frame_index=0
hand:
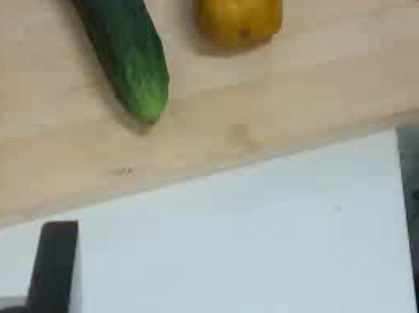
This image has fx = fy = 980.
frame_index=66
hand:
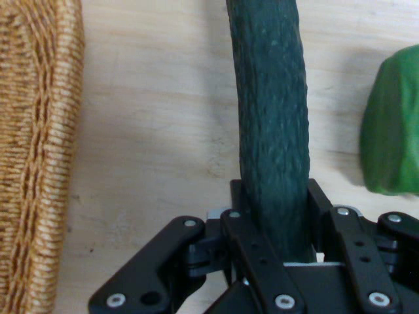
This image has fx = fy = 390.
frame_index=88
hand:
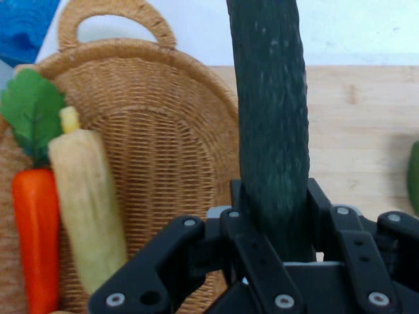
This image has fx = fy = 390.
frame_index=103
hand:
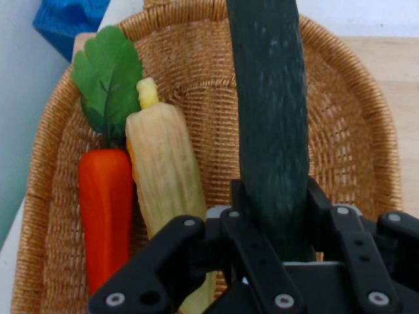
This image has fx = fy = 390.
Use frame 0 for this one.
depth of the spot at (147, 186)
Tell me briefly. The spot at (147, 186) sits about 55.9 centimeters away.
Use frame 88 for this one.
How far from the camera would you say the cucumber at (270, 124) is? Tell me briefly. It's about 15.7 centimeters away.
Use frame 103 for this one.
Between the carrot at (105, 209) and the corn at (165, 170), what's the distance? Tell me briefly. approx 5.8 centimeters
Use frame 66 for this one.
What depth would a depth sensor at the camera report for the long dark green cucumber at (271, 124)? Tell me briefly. That's 16.4 centimeters.
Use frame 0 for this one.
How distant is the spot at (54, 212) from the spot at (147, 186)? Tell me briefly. Around 5.6 centimeters, point to point.
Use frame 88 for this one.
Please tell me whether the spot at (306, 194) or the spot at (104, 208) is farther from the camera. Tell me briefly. The spot at (104, 208) sits farther back.
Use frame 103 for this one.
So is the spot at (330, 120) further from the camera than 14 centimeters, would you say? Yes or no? Yes.
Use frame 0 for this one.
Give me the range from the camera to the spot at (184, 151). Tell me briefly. Around 56.8 centimeters.
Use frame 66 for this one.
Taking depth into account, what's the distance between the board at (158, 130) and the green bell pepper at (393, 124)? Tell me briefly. Roughly 13.0 centimeters in a straight line.
